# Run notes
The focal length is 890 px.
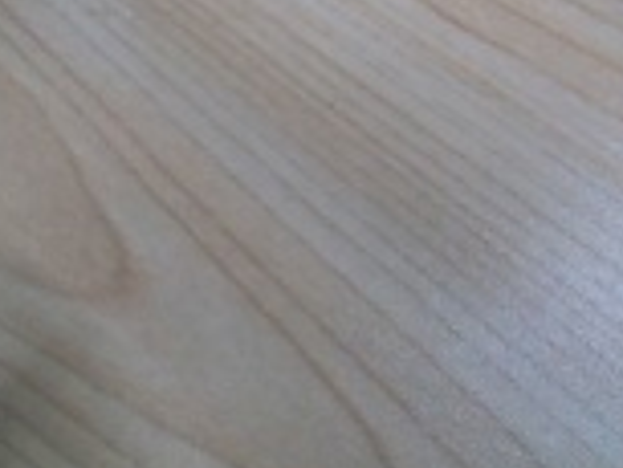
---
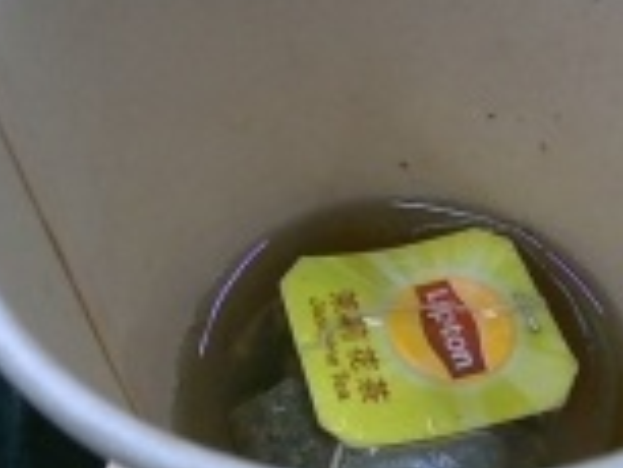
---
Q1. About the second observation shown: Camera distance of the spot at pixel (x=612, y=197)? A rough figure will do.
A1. 10 cm.

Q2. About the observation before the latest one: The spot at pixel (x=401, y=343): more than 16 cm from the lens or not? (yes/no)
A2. No.

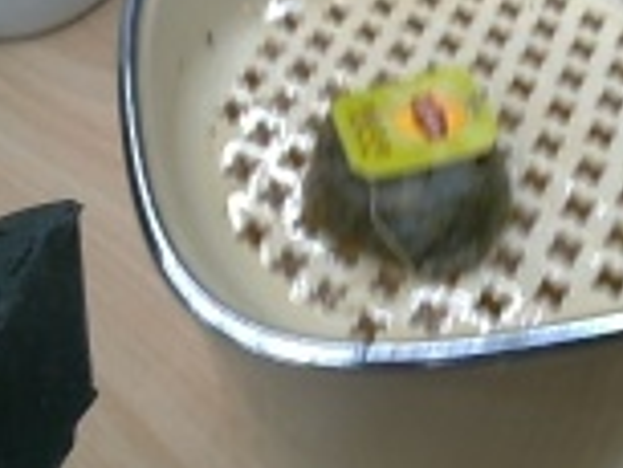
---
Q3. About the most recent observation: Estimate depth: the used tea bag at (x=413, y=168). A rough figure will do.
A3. About 18 cm from the camera.

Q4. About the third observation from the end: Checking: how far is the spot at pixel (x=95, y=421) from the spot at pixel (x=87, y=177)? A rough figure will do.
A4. Close to 3 cm.

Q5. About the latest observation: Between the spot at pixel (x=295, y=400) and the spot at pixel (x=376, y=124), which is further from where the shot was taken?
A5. the spot at pixel (x=376, y=124)

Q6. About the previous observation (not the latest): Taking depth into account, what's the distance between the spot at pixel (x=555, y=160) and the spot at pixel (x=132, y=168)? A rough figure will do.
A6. Roughly 5 cm in a straight line.

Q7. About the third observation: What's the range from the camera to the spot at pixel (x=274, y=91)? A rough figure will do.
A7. Estimated at 21 cm.

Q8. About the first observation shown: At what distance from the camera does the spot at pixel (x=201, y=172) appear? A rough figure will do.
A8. Around 11 cm.

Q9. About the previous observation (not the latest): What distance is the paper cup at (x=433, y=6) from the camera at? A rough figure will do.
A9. About 11 cm from the camera.

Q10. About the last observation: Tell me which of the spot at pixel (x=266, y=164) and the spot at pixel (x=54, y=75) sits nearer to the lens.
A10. The spot at pixel (x=266, y=164), it seems.

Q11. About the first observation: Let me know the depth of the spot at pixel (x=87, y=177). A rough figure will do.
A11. It's 11 cm away.

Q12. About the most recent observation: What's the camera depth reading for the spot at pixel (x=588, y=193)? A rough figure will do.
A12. Close to 19 cm.

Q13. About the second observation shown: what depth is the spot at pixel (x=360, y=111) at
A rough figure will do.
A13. Somewhere near 12 cm.

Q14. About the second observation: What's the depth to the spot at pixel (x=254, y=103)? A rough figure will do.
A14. Its depth is about 11 cm.

